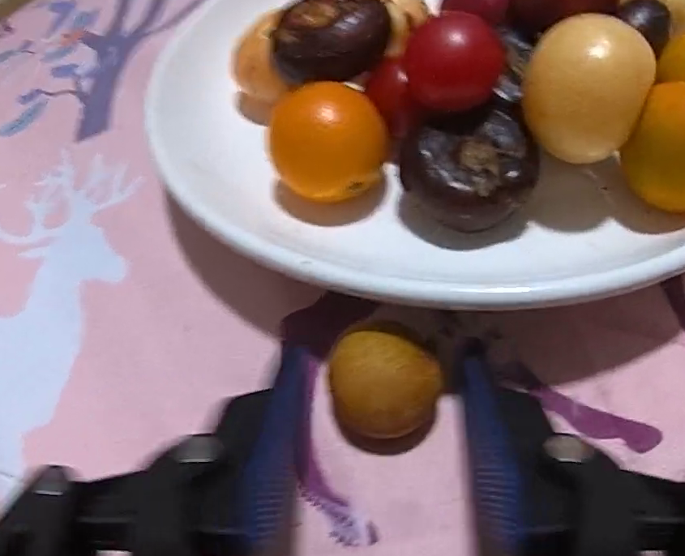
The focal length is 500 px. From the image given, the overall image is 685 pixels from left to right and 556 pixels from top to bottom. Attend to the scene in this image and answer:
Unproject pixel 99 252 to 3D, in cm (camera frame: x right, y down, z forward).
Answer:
(-9.7, -0.8, 18.2)

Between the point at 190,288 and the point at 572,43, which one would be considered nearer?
the point at 572,43

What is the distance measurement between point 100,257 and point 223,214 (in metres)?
0.082

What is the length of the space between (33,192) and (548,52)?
0.236 metres

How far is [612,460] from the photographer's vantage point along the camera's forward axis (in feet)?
0.242

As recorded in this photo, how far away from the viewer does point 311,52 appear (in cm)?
14.5

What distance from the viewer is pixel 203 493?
3.03 inches

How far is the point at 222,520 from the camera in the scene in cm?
7.1

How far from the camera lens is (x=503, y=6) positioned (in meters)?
0.158

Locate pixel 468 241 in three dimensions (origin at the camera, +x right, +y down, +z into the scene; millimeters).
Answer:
(36, -10, 139)

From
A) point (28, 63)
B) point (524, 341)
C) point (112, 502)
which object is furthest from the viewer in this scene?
point (28, 63)

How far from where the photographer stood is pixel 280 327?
0.476ft

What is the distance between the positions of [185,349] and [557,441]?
111 millimetres

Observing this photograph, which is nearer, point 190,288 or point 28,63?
point 190,288

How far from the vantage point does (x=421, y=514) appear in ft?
0.358

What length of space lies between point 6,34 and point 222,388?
1.701 feet

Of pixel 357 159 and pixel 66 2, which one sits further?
pixel 66 2

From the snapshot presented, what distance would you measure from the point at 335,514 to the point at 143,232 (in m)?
0.126

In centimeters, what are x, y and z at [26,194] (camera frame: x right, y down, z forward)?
(-16.2, -3.8, 21.6)

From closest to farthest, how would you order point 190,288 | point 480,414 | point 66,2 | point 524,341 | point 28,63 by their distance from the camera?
point 480,414 < point 524,341 < point 190,288 < point 28,63 < point 66,2

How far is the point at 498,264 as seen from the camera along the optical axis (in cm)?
13.1

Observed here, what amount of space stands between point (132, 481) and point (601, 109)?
0.131 meters

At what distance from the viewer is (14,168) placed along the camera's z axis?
0.231 m
